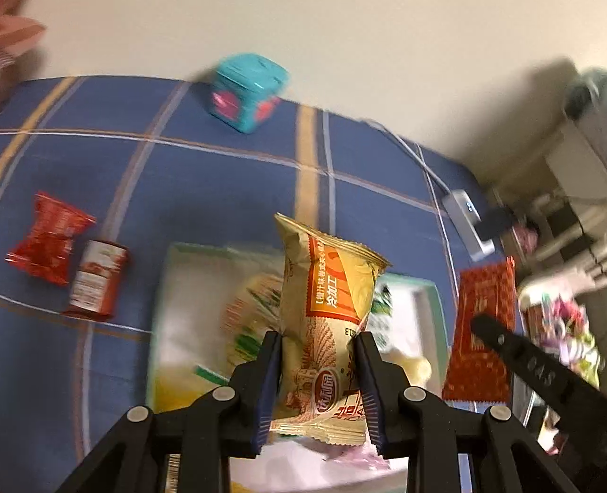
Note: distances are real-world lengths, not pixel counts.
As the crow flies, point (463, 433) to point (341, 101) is 49.6 cm.
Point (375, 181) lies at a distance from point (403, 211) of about 6.1 cm.
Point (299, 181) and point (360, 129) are 19.9 cm apart.
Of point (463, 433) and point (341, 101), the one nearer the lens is point (463, 433).
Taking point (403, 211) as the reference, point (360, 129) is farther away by 6.8 cm.
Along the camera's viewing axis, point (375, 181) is 41.2 cm out.
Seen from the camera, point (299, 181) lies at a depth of 35.6 cm.
